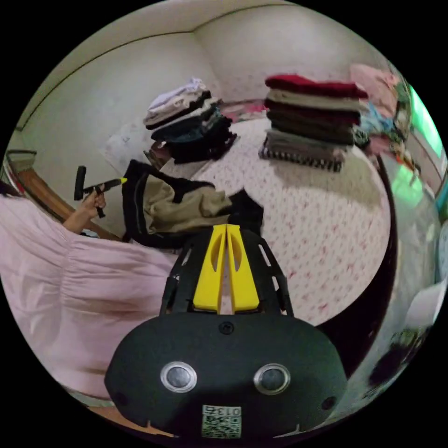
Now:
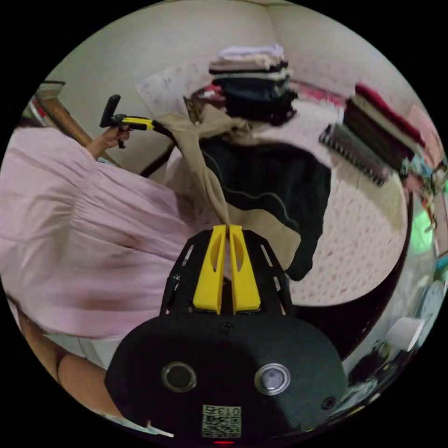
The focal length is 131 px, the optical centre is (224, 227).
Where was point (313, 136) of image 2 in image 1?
[253, 154]
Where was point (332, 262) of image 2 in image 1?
[299, 282]
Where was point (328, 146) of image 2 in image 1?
[269, 158]
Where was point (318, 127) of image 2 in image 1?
[258, 142]
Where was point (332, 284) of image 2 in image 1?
[306, 306]
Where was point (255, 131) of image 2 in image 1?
[199, 172]
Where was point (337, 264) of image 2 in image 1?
[305, 282]
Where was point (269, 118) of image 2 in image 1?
[209, 154]
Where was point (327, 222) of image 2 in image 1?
[280, 240]
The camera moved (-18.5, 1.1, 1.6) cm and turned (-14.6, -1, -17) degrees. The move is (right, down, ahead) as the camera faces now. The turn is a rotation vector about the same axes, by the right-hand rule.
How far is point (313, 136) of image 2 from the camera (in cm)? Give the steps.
In image 1: (253, 154)
Lens distortion: too large to triangulate
Depth: about 52.9 cm
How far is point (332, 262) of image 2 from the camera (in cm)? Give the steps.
In image 1: (299, 282)
Lens distortion: too large to triangulate
Depth: about 33.4 cm
